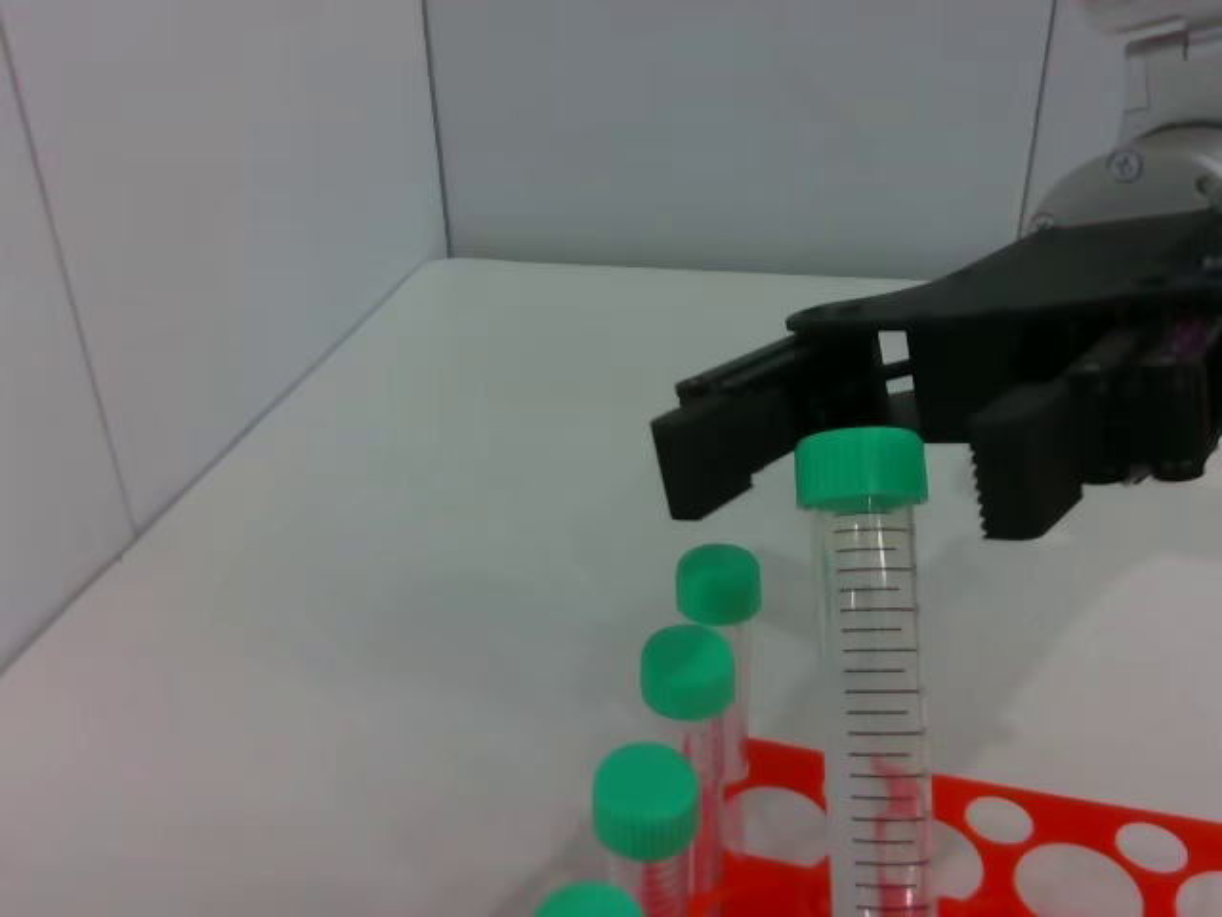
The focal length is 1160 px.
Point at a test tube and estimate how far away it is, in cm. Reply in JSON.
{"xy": [646, 788], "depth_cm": 22.5}
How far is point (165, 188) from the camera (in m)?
0.503
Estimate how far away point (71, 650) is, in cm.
44.8
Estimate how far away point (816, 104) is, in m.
0.723
